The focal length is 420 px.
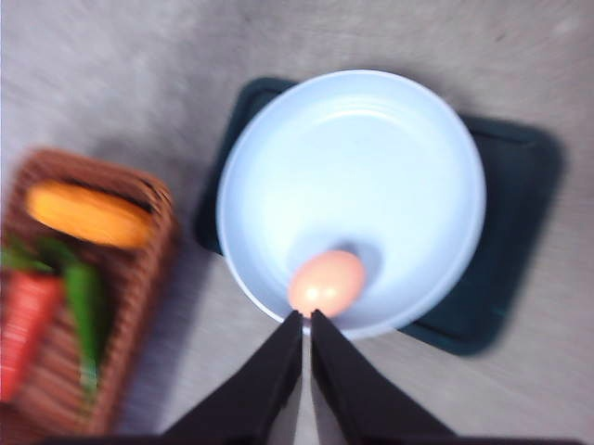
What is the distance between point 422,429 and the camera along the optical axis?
0.219 feet

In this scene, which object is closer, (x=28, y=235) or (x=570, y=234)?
(x=570, y=234)

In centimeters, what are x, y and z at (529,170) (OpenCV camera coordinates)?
(15.1, -3.5, 28.4)

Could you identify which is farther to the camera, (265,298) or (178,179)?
(178,179)

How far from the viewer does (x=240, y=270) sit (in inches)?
12.98

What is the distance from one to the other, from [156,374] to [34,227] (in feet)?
0.617

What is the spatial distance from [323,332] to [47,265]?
14.97 inches

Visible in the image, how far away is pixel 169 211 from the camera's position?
32.9 centimetres

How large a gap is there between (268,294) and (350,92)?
0.547 ft

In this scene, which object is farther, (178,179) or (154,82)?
(154,82)

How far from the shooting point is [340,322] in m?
0.301

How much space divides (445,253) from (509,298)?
0.048 meters

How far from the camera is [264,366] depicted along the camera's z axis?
8.8cm

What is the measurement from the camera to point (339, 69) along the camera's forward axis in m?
0.350

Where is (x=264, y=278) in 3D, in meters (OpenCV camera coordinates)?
(-0.033, 0.045, 0.333)

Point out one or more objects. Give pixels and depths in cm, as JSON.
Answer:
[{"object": "egg", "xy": [326, 283], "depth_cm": 28.5}]

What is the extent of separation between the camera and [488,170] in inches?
11.56

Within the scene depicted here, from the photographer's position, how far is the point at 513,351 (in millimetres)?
278
